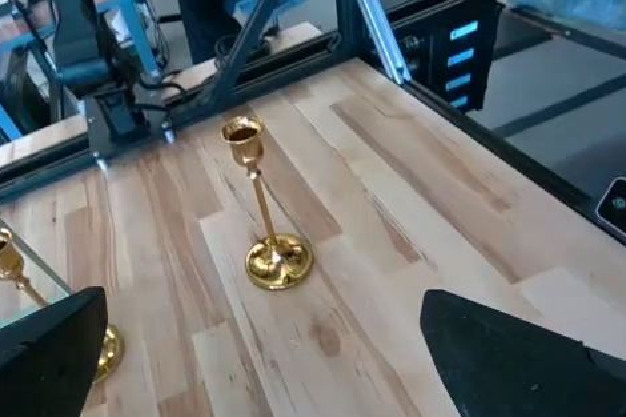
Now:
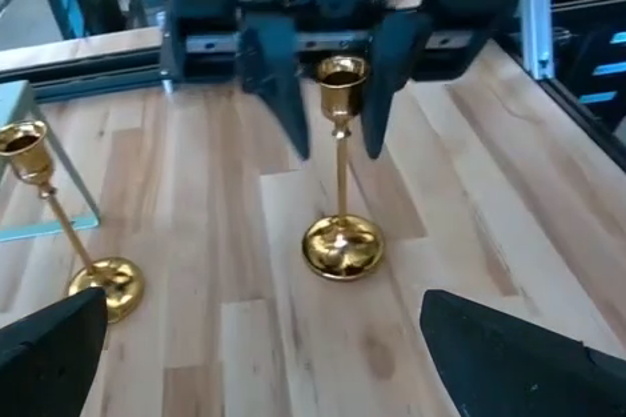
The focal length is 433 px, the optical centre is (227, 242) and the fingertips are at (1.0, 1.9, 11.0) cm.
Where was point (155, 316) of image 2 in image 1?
[139, 362]
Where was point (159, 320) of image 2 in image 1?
[143, 364]
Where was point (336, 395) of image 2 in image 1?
[300, 379]
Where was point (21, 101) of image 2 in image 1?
out of view
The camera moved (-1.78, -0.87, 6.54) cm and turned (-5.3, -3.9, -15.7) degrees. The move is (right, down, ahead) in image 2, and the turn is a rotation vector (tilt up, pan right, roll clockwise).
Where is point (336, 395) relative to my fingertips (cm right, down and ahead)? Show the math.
Same point in image 1: (300, 379)
Lens distortion: small
Corrected for the turn = (300, 379) rotated by (5.3, 3.9, 15.7) degrees = (294, 356)
Parallax in x = 294 − 336 = -42 px
Pixels from centre = 294 − 227 = 67 px
Depth = (focal length × move right − pixels from centre × move ahead) ÷ parallax = (433 × (-1.78) − 67 × 6.54) ÷ (-42) = (-770.74 − 438.18) ÷ (-42) = -1208.92 ÷ (-42) = 28.8 cm
Right of the camera = (x − centre x) × depth ÷ focal length = (336 − 227) × 28.8 ÷ 433 = 7.2 cm
Down from the camera = (y − centre y) × depth ÷ focal length = (395 − 242) × 28.8 ÷ 433 = 10.2 cm
From the fingertips = (right, down, depth) − fingertips = (7.2, 10.2, 28.8) − (1.0, 1.9, 11.0) = (6.2, 8.3, 17.8) cm
If I closed now, would that point be between the fingertips? no
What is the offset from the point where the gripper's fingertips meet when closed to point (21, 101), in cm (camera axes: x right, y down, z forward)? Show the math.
Same point in image 1: out of view, so can't triangulate
Depth ≈ 29.8 cm
Right of the camera ≈ -14.3 cm
Down from the camera ≈ -9.8 cm
From the fingertips = (right, down, depth) − fingertips = (-14.3, -9.8, 29.8) − (1.0, 1.9, 11.0) = (-15.3, -11.7, 18.8) cm
If I closed now, would that point be between the fingertips? no
